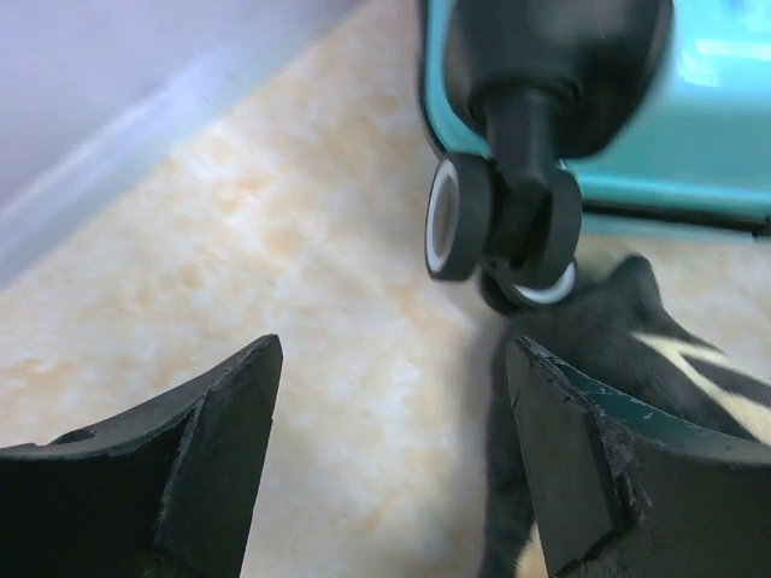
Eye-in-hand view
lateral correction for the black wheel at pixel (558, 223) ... right
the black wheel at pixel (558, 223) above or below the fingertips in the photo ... above
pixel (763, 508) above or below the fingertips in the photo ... below
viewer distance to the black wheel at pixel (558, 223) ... 8 inches
